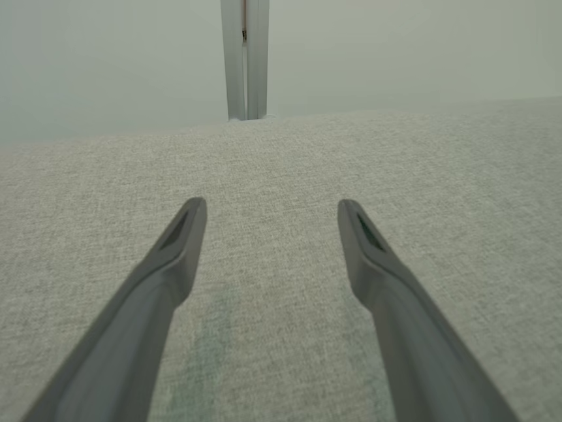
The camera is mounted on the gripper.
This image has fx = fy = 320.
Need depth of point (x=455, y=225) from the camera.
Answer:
about 0.164 m
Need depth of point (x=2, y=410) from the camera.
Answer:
about 0.090 m
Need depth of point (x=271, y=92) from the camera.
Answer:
about 0.590 m
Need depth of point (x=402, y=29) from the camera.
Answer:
about 0.591 m
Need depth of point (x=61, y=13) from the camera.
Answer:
about 0.413 m
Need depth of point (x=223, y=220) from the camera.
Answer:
about 0.160 m
